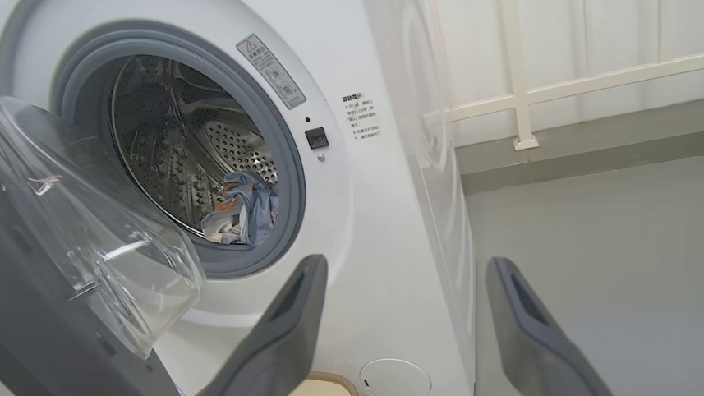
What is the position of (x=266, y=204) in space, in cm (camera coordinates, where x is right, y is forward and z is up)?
(-12.3, 61.1, -1.0)

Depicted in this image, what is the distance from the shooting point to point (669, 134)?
3.234ft

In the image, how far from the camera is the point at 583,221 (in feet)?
2.934

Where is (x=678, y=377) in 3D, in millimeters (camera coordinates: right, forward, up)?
(446, 495, -247)

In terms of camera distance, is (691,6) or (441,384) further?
(691,6)

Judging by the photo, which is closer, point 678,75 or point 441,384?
point 441,384

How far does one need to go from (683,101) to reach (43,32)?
144.8 cm

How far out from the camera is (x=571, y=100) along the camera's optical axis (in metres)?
1.146

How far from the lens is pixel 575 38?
103.8 cm

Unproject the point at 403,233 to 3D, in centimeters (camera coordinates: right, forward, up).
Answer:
(6.0, 44.8, -4.1)

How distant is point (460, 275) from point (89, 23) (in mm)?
567

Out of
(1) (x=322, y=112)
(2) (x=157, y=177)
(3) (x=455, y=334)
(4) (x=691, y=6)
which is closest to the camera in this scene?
(1) (x=322, y=112)

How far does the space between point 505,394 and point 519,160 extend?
714mm

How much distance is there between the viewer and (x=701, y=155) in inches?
38.45

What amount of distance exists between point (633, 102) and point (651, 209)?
434mm

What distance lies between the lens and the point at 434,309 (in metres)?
0.484

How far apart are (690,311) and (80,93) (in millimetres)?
909

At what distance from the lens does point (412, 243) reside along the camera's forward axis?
17.75 inches

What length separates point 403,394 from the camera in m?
0.564

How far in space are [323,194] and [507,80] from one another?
2.861 feet

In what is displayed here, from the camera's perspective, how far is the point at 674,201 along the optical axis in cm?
84.7

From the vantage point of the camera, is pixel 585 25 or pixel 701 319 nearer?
pixel 701 319

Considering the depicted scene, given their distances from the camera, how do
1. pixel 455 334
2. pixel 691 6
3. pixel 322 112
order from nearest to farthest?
pixel 322 112, pixel 455 334, pixel 691 6
